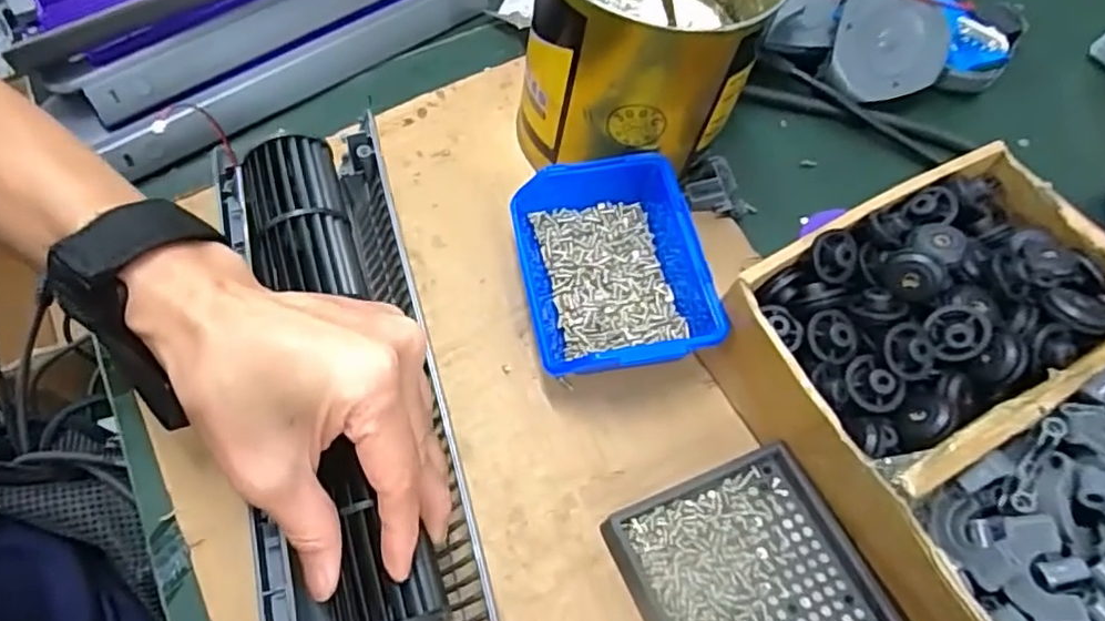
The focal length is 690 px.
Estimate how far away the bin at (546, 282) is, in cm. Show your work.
Edge pixels: (595, 161), (639, 366)
True span ~ 10.6 cm
Span in the image = sqrt((639 - 595)**2 + (366 - 161)**2) = 210 px
Distance from the camera = focal length * true span / span in the image = 690 * 10.6 / 210 = 34.8 cm
